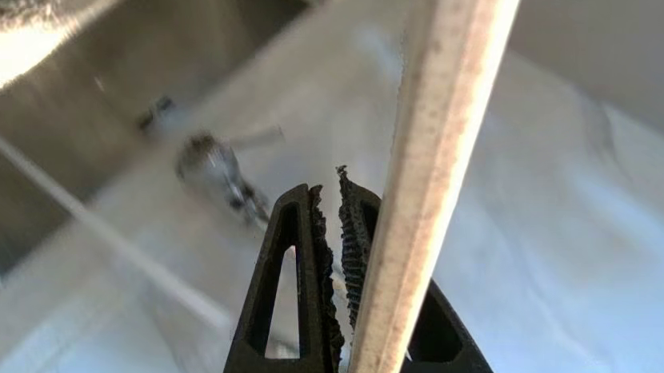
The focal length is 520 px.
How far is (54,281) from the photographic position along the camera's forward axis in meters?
0.537

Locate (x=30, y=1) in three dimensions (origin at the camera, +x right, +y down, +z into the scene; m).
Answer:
(-0.337, -0.206, 0.558)

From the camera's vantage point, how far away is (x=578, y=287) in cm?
64.9

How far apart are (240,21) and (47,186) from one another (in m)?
0.300

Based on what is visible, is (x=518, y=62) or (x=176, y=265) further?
(x=518, y=62)

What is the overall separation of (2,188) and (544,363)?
0.629 m

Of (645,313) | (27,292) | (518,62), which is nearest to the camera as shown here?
(27,292)

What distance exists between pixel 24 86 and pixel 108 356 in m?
0.326

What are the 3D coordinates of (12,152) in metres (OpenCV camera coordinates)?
(-0.348, -0.038, 0.535)

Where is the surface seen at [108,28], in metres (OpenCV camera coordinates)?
(-0.274, -0.193, 0.621)

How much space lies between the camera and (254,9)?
25.66 inches

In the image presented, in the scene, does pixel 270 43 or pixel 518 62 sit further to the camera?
pixel 518 62

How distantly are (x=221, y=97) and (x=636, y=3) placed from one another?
1.584 feet

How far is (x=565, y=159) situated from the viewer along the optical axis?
0.736 metres

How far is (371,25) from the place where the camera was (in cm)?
79.0

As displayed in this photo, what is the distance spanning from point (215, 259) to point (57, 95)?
0.263 metres

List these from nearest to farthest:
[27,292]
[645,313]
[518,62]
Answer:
1. [27,292]
2. [645,313]
3. [518,62]

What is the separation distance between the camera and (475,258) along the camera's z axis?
65.9cm

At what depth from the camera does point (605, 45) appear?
0.700 m

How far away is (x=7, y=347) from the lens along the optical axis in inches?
20.86

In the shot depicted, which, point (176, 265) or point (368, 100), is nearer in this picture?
point (176, 265)

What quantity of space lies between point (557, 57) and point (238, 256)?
525mm

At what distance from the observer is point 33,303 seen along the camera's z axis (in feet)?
1.731
